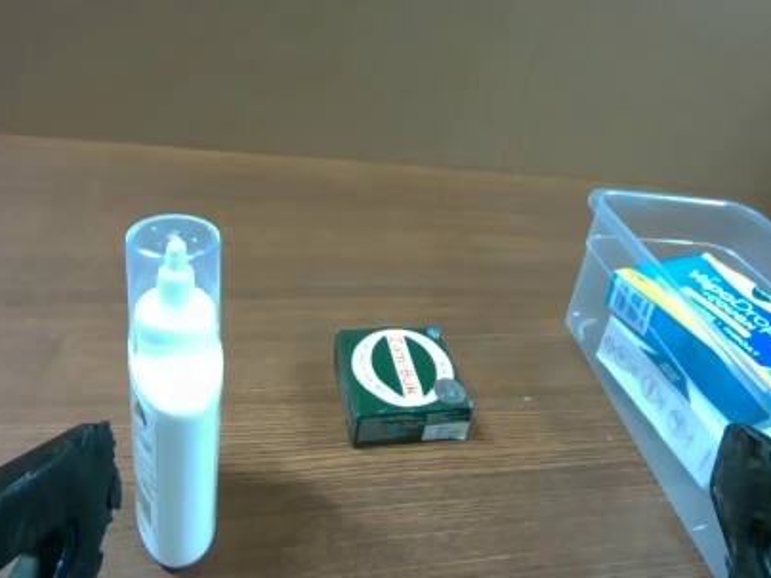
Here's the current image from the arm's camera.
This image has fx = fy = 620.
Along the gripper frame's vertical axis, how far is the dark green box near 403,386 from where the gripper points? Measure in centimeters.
14.0 cm down
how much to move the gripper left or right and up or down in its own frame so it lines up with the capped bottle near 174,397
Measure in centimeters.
7.9 cm left and 6.3 cm down
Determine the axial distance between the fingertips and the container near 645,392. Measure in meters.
0.199 m
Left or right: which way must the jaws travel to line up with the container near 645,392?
Right
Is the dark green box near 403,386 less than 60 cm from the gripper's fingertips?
Yep
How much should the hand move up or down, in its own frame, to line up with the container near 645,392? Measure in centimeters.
15.6 cm down
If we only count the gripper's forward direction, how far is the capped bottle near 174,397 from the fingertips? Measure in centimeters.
8.5 cm
